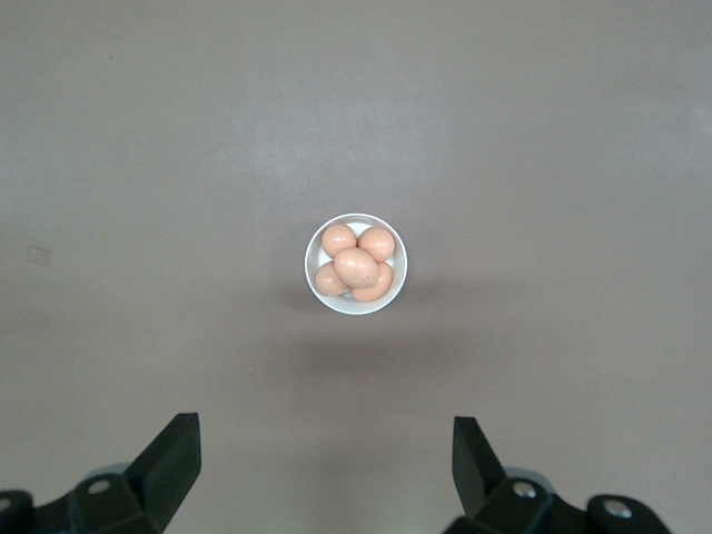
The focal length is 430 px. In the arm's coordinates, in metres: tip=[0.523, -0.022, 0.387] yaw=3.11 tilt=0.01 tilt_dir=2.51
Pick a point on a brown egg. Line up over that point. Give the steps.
Brown egg: at (364, 295)
Going straight down, the gripper lands at: (344, 284)
Gap right in the picture ≈ 0.023 m
Gap up in the picture ≈ -0.013 m
Picture right, in the arm's axes = (cos(yaw), sin(yaw)) = (cos(3.11), sin(3.11)) = (-1.000, 0.032)
Picture up, in the arm's axes = (-sin(yaw), cos(yaw)) = (-0.032, -1.000)
Move = gap right × picture right + gap up × picture up = 0.023 × (-1.000, 0.032) + (-0.013) × (-0.032, -1.000) = (-0.023, 0.014) m
Goal = tip + move = (0.523, -0.022) + (-0.023, 0.014) = (0.500, -0.008) m
Distance to move = √((-0.023)² + 0.014²) = 0.027 m
Lined up before the move (within 0.02 m)? 0.027 ≥ 0.02, so no
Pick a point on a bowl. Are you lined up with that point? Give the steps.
Bowl: at (357, 221)
Going straight down, the gripper lands at: (344, 284)
Gap right in the picture ≈ 0.018 m
Gap up in the picture ≈ 0.073 m
Picture right, in the arm's axes = (cos(yaw), sin(yaw)) = (cos(3.11), sin(3.11)) = (-1.000, 0.032)
Picture up, in the arm's axes = (-sin(yaw), cos(yaw)) = (-0.032, -1.000)
Move = gap right × picture right + gap up × picture up = 0.018 × (-1.000, 0.032) + 0.073 × (-0.032, -1.000) = (-0.020, -0.072) m
Goal = tip + move = (0.523, -0.022) + (-0.020, -0.072) = (0.503, -0.094) m
Distance to move = √((-0.020)² + (-0.072)²) = 0.075 m
Lined up (within 0.02 m)? 0.075 ≥ 0.02, so no
